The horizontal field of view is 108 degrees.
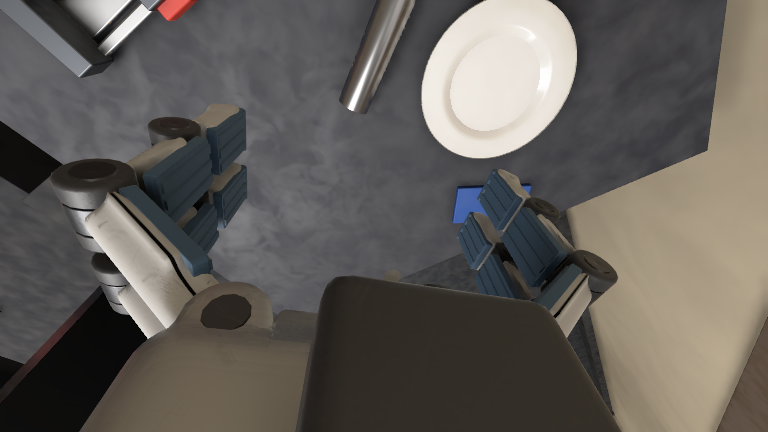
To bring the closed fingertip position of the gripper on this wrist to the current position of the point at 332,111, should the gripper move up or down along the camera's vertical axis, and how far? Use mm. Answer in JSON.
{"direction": "up", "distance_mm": 100}

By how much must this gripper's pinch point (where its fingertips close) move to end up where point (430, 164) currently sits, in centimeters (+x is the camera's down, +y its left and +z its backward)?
(-4.8, -6.8, -21.3)

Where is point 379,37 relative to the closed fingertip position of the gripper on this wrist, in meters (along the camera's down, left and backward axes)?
(-0.140, -0.004, -0.102)

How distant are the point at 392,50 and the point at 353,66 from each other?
0.04 metres

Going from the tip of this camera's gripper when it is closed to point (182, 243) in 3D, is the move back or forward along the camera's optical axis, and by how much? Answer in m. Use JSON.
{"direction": "back", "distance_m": 0.089}

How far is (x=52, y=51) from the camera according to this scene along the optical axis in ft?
0.80

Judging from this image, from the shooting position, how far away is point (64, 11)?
0.816 ft

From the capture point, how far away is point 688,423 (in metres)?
1.11

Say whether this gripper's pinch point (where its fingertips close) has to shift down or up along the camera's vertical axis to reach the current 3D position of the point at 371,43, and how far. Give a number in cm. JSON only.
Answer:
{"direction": "up", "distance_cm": 13.7}

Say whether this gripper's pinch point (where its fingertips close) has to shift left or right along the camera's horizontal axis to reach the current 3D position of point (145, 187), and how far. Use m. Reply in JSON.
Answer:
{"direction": "left", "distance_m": 0.056}

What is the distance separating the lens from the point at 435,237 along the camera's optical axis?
437 mm

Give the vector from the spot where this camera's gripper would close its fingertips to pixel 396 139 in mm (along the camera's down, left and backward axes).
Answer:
(-74, -23, -192)

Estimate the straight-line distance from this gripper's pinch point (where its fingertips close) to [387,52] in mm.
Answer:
173

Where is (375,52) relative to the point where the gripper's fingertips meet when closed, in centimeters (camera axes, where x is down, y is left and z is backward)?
(-13.1, 0.0, -10.9)

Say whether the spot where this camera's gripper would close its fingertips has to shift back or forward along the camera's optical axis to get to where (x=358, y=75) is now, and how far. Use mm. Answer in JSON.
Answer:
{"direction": "forward", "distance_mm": 121}

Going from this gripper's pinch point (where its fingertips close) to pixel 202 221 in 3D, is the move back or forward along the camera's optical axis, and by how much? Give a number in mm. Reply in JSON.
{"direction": "back", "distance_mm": 44}

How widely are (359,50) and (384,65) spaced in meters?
0.03

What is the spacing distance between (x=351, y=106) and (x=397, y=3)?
9.4 cm

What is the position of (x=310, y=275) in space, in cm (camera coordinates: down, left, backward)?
(10.0, 12.3, -47.6)

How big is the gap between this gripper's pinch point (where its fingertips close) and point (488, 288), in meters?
0.08
